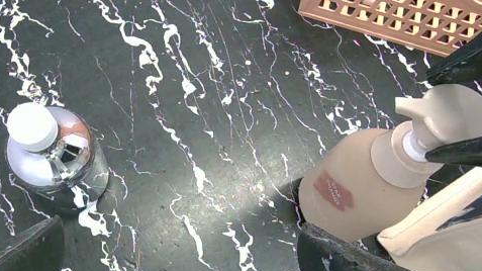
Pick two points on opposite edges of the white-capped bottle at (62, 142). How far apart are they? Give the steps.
Real size ≈ 7.0 cm
Opposite edges: (34, 190), (78, 116)
Size in pixels = sqrt((78 - 34)^2 + (190 - 116)^2) = 86 px
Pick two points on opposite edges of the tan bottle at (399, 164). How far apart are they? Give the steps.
Real size ≈ 6.0 cm
Opposite edges: (368, 129), (422, 189)
Size in pixels = sqrt((422 - 368)^2 + (189 - 129)^2) = 81 px
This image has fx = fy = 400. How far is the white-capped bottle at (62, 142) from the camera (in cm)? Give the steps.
Distance = focal length * real size / size in pixels = 400 * 7.0 / 86 = 32.6 cm
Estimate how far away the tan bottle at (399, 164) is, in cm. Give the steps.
Distance = focal length * real size / size in pixels = 400 * 6.0 / 81 = 29.6 cm
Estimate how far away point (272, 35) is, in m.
0.489
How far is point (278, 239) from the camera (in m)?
0.434
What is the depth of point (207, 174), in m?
0.445
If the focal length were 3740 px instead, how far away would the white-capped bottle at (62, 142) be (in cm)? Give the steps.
Distance = focal length * real size / size in pixels = 3740 * 7.0 / 86 = 304.4 cm
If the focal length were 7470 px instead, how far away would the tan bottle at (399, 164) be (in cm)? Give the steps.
Distance = focal length * real size / size in pixels = 7470 * 6.0 / 81 = 553.3 cm
